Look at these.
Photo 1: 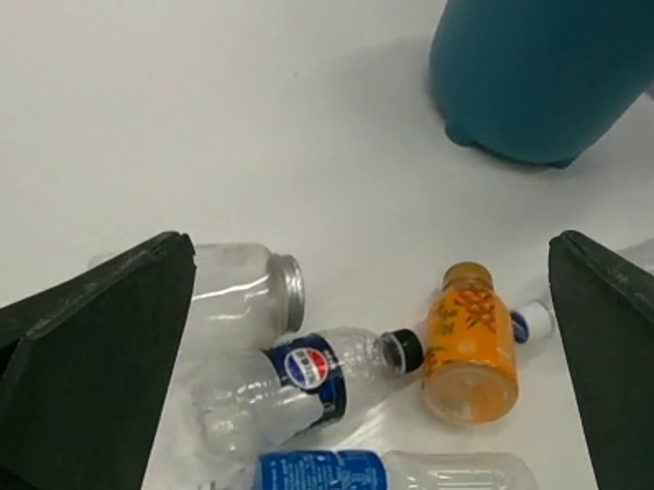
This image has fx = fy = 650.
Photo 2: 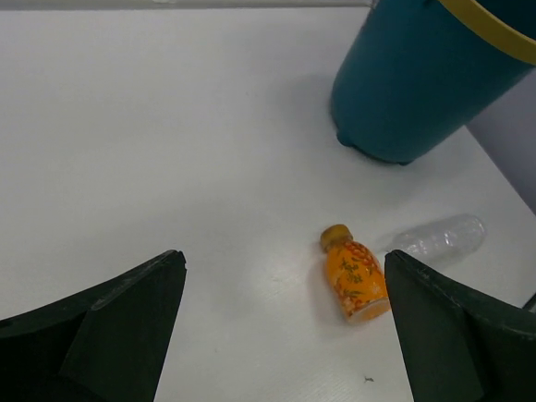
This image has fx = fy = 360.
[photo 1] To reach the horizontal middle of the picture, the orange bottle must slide left.
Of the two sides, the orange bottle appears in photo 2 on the right.
